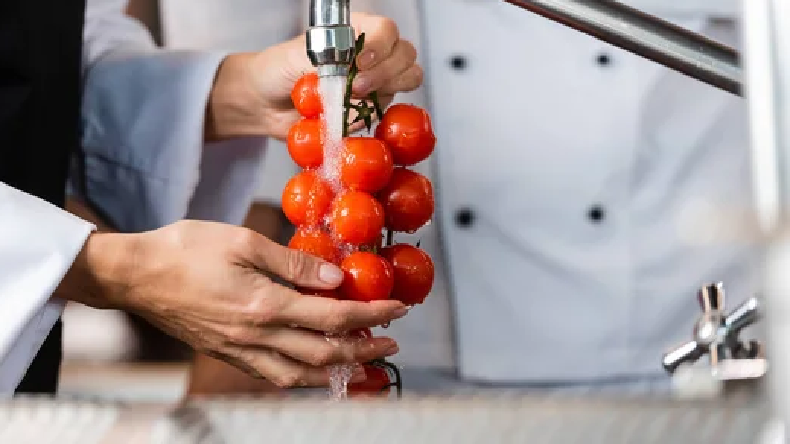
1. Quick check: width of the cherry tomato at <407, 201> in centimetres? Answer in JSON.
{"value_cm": 3}
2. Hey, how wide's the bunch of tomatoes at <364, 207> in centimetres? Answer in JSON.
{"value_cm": 8}
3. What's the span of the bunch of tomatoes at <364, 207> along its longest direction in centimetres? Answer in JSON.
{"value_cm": 18}
